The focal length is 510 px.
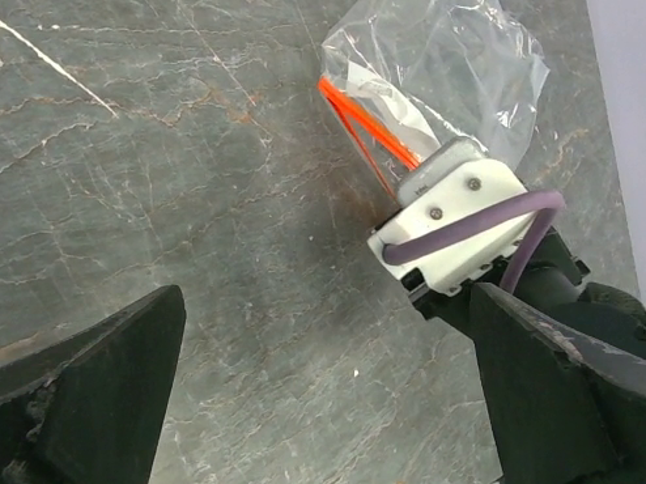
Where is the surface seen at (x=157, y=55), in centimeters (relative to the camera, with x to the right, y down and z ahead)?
(-9.2, -10.4, 28.3)

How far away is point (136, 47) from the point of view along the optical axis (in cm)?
27.6

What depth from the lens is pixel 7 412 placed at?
69 millimetres

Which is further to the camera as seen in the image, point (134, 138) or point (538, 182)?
point (538, 182)

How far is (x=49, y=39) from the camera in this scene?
0.248 m

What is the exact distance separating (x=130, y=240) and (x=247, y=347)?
0.090 metres

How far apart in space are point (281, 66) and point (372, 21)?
0.366ft

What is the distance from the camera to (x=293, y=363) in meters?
0.315

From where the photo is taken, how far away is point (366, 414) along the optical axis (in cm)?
34.8

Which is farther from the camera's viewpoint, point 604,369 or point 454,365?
point 454,365

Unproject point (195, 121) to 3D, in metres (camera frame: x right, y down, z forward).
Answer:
(-0.073, -0.070, 0.293)

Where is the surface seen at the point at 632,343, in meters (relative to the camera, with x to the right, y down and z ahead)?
(0.101, 0.033, 0.165)

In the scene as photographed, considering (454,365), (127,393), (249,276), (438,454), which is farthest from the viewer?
(454,365)

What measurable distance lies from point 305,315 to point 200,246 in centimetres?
8.2

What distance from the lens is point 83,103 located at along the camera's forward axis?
25.4 centimetres

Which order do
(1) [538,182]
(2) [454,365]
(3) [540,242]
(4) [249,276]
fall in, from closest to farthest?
(3) [540,242], (4) [249,276], (2) [454,365], (1) [538,182]

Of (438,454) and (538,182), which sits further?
(538,182)

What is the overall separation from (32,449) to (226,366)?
0.216 m

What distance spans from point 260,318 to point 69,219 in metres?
0.118

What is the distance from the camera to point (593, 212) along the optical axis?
640 millimetres

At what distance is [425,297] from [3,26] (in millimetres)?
240

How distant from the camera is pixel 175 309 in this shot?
14.4cm

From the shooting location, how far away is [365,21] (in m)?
0.401
